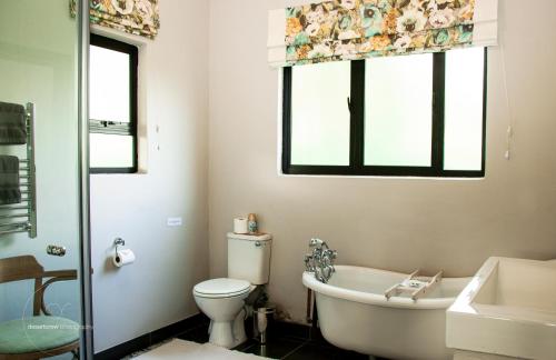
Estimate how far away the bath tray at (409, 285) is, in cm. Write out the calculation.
Opposite edges: (384, 296), (441, 272)
Real size: about 36.1 cm
Size in pixels = sqrt((441 - 384)^2 + (296 - 272)^2) = 62 px
Focal length: about 480 px
Distance from the camera = focal length * real size / size in pixels = 480 * 36.1 / 62 = 279.5 cm
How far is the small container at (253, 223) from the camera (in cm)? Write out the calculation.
Opposite edges: (252, 213), (253, 234)
Real size: about 16.4 cm
Size in pixels = sqrt((253 - 252)^2 + (234 - 213)^2) = 21 px
Distance from the camera = focal length * real size / size in pixels = 480 * 16.4 / 21 = 374.9 cm
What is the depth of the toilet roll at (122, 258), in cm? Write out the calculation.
Opposite edges: (112, 257), (135, 257)
Real size: about 14.9 cm
Size in pixels = 135 - 112 = 23 px
Distance from the camera = focal length * real size / size in pixels = 480 * 14.9 / 23 = 311.0 cm
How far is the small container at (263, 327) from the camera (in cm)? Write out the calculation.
Opposite edges: (271, 306), (260, 344)
Real size: about 28.7 cm
Size in pixels = sqrt((271 - 260)^2 + (344 - 306)^2) = 40 px
Distance from the camera = focal length * real size / size in pixels = 480 * 28.7 / 40 = 344.4 cm
